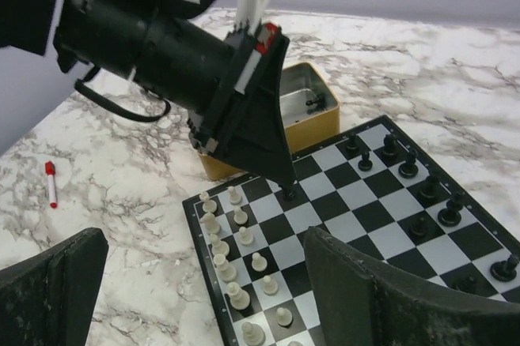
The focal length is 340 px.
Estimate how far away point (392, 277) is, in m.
0.088
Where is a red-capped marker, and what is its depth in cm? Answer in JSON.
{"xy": [49, 163], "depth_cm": 58.7}
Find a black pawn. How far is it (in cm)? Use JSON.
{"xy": [503, 268], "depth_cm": 28.0}
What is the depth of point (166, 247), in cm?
43.1
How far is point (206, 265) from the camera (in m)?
0.383
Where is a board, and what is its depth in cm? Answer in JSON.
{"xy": [366, 204], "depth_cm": 36.9}
